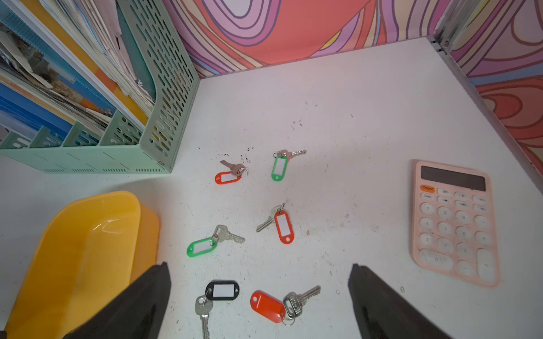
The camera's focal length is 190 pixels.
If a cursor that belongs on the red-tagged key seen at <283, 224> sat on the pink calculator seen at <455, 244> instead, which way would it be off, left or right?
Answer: right
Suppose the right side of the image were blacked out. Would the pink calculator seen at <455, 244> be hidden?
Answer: yes
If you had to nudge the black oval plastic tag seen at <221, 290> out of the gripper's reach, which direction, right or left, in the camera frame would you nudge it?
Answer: left
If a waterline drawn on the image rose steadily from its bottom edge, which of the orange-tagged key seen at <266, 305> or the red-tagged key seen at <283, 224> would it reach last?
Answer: the red-tagged key
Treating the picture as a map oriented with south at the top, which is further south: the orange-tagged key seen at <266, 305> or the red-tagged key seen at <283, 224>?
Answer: the red-tagged key
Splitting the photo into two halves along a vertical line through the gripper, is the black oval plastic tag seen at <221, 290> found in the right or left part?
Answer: left
